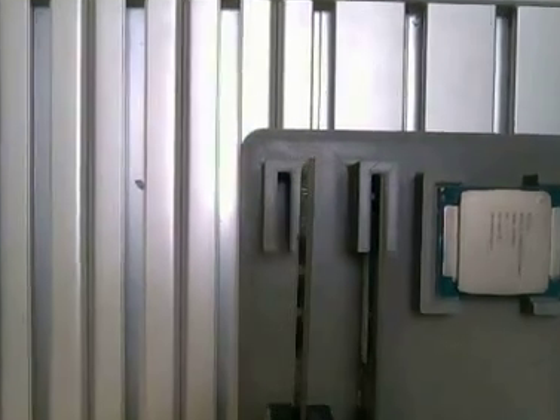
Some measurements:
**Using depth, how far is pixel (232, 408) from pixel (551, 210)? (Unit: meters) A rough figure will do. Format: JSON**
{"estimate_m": 0.16}

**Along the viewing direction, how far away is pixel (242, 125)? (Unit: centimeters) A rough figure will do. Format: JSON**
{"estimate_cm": 25}

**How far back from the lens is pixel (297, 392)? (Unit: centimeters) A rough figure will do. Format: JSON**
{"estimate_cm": 24}

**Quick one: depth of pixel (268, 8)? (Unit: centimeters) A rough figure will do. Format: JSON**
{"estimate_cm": 25}

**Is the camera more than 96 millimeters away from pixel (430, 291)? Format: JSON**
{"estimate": true}

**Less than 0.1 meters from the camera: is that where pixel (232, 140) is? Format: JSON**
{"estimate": false}

